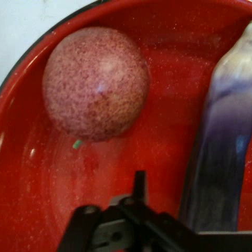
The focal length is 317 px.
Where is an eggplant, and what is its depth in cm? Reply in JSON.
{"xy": [223, 152], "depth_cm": 18.4}
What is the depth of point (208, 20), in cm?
19.4
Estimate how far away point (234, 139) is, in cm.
18.2
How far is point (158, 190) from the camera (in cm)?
22.1
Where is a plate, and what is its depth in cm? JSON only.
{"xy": [23, 199], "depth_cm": 22.0}
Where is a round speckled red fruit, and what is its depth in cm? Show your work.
Location: (94, 84)
Opposite edges: (77, 137), (113, 29)
Apparent span = √((113 - 77)² + (137 - 29)²) = 114 px
True span ≈ 6.5 cm
Distance = focal length · true span / apparent span = 317 · 6.5 / 114 = 18.1 cm
